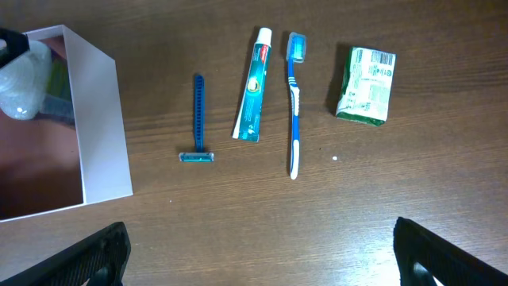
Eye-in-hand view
**Question:** If the arm jogs its gripper a bit to the right in the camera image, does that move it away from or toward the green packet at x=362, y=107? Return JSON.
**Answer:** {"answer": "toward"}

**Question:** From which side of the photo should a sideways-moving cover start so that the toothpaste tube at x=246, y=132 stays visible longer than the green packet at x=362, y=107, left or right? Return JSON.
**Answer:** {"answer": "right"}

**Question:** A point one quarter of the way from the blue razor at x=200, y=157 toward the blue-and-white toothbrush at x=297, y=43 lies on which side of the blue razor at x=200, y=157, right or left? Return JSON.
**Answer:** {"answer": "right"}

**Question:** If the blue-and-white toothbrush at x=297, y=43 shifted slightly left in the frame, would the horizontal distance between the blue-and-white toothbrush at x=297, y=43 and the blue razor at x=200, y=157 shrink? Return JSON.
**Answer:** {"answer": "yes"}

**Question:** Suppose the picture is drawn on a screen starting at its bottom row. Which shows up first, the blue-and-white toothbrush at x=297, y=43 or the toothpaste tube at x=246, y=132? Return JSON.
**Answer:** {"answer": "the toothpaste tube"}

**Question:** A curtain is lowered over the photo from its top edge. Which of the blue razor at x=200, y=157 or the green packet at x=362, y=107 gets covered first? Return JSON.
**Answer:** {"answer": "the green packet"}

